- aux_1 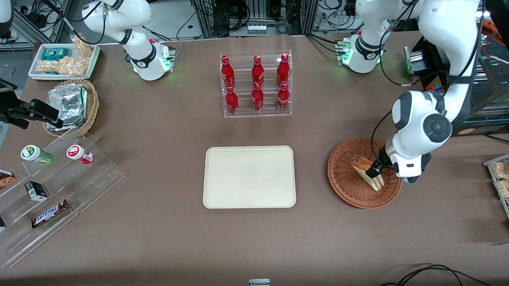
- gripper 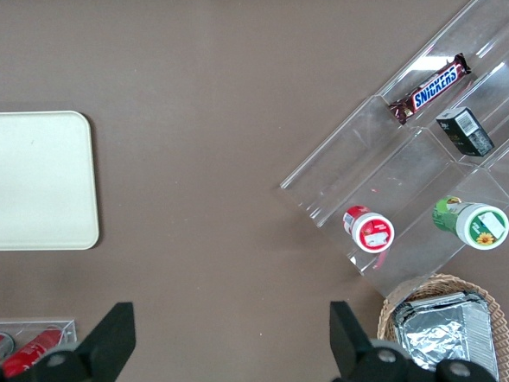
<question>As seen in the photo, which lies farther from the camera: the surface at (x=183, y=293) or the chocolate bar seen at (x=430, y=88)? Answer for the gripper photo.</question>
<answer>The surface at (x=183, y=293) is deeper.</answer>
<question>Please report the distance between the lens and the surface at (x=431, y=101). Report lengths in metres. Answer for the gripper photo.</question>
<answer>About 0.555 m.</answer>
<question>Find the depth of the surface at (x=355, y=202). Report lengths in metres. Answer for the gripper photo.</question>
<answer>That's 0.602 m.</answer>
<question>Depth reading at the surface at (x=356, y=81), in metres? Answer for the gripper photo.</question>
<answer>The camera is 0.577 m from the surface at (x=356, y=81).</answer>
